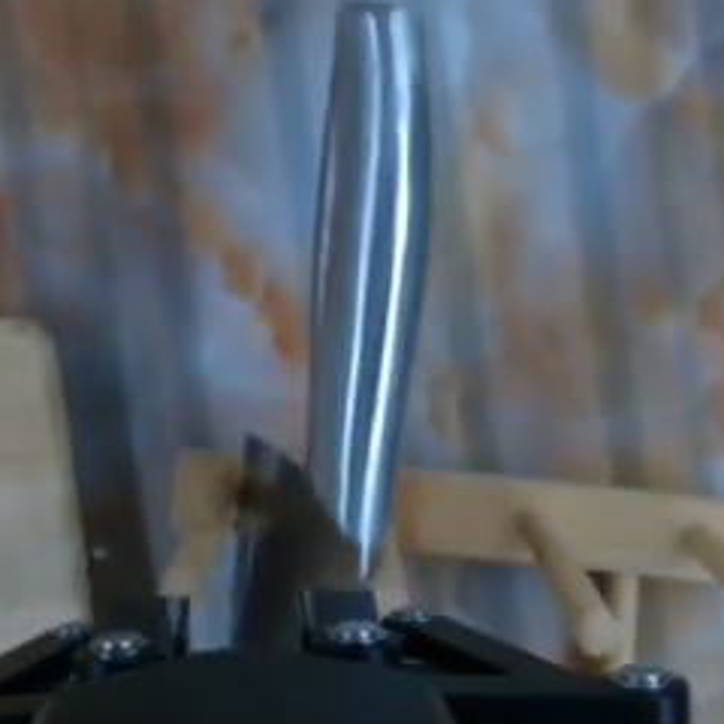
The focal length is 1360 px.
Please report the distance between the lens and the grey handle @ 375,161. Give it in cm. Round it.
30 cm or so.

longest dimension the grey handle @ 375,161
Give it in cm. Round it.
Estimated 12 cm.

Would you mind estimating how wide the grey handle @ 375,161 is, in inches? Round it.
I'd put it at 1 in.

